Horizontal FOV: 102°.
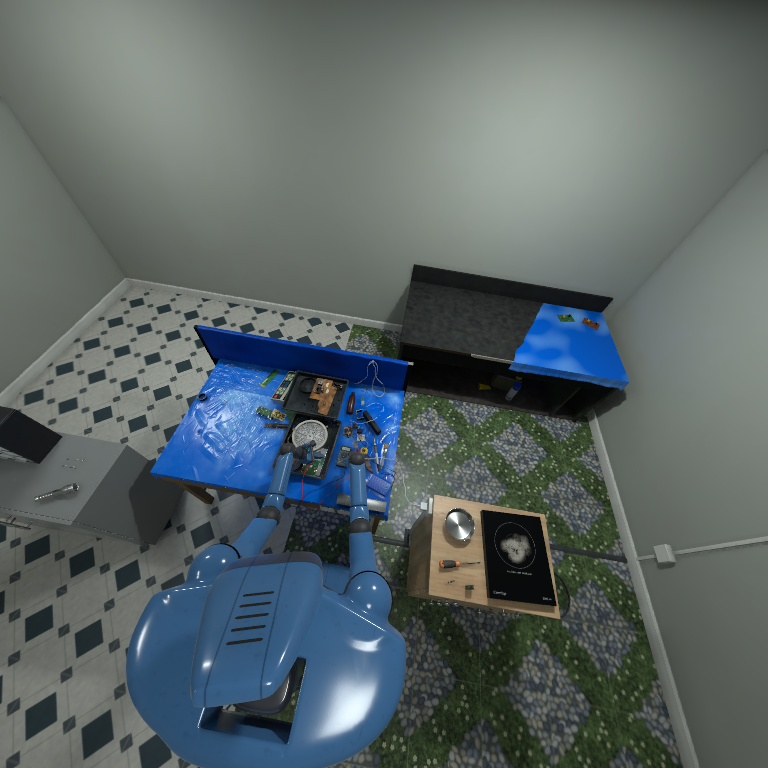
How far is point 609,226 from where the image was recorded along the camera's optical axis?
2297 millimetres

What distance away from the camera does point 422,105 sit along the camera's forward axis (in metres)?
1.912

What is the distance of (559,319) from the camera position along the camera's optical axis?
2.745m

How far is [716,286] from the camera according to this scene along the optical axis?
199.4 centimetres

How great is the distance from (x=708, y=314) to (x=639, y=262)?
0.698 meters

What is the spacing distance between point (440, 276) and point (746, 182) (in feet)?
6.499

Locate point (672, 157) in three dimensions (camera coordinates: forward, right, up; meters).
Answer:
(1.930, 1.811, 1.422)

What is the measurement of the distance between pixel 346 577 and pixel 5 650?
1.937 m

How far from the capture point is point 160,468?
1.700 meters

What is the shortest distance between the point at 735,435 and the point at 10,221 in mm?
5176

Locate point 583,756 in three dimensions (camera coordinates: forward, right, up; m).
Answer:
(1.688, 1.095, -2.045)

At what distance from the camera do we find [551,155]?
6.604 feet

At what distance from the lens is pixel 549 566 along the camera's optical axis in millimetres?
1497

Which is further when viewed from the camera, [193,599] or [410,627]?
[410,627]

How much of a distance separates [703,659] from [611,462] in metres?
1.266

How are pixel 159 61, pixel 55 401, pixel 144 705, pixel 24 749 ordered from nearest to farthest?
1. pixel 144 705
2. pixel 24 749
3. pixel 159 61
4. pixel 55 401

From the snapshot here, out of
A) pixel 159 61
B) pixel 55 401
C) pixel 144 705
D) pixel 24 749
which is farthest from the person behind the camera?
pixel 55 401

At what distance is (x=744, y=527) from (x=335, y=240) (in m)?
3.277

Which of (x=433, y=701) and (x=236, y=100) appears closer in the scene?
(x=433, y=701)

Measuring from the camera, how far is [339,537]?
2208 mm

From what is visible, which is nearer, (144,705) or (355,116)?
(144,705)

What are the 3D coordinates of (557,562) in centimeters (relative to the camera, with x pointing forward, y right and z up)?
(223.9, 126.3, -129.9)

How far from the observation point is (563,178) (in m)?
2.103
